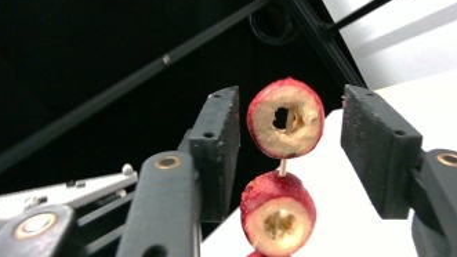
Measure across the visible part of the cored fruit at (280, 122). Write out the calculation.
Real size ~ 2.1 cm
Edge pixels: (252, 136), (321, 102)
Size in the image = sqrt((321 - 252)**2 + (136 - 102)**2) = 77 px
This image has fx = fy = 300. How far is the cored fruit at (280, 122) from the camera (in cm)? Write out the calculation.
Distance = focal length * real size / size in the image = 300 * 2.1 / 77 = 8.2 cm
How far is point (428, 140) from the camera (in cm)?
34.8
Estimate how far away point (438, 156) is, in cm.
6.6
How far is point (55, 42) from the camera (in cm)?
113.1
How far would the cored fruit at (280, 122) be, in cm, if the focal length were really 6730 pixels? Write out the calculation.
Distance = focal length * real size / size in the image = 6730 * 2.1 / 77 = 183.5 cm
